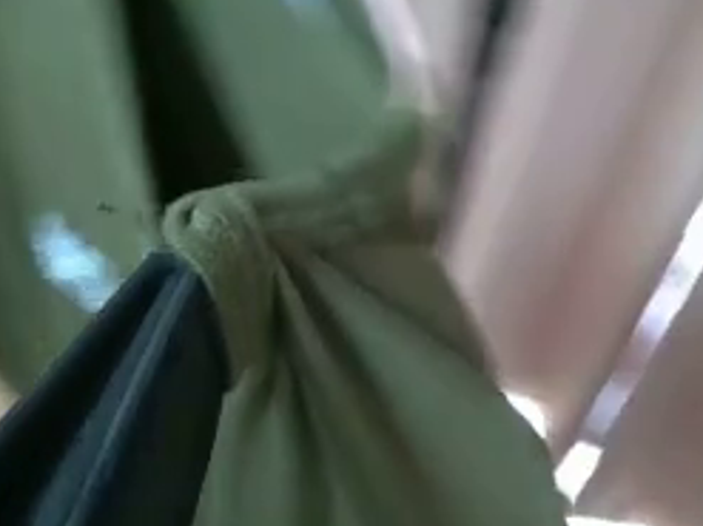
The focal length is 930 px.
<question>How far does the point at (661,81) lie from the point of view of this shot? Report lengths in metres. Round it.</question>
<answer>About 0.77 m from the camera.</answer>
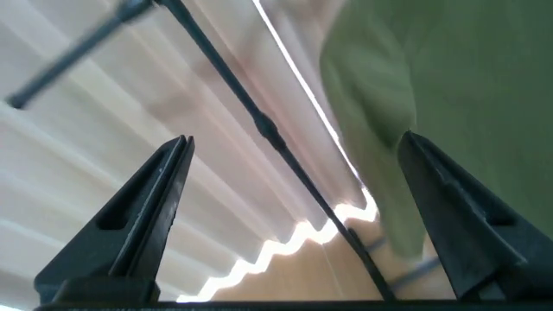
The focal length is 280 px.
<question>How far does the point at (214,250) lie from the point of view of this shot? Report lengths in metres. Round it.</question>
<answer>About 1.24 m from the camera.</answer>
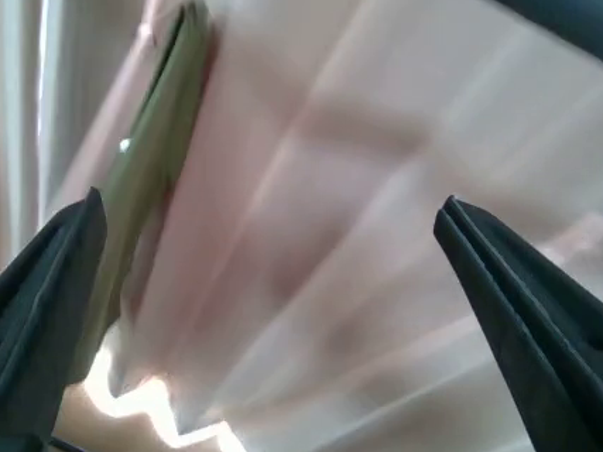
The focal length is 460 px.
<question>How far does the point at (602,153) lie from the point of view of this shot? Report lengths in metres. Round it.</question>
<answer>About 0.40 m from the camera.</answer>
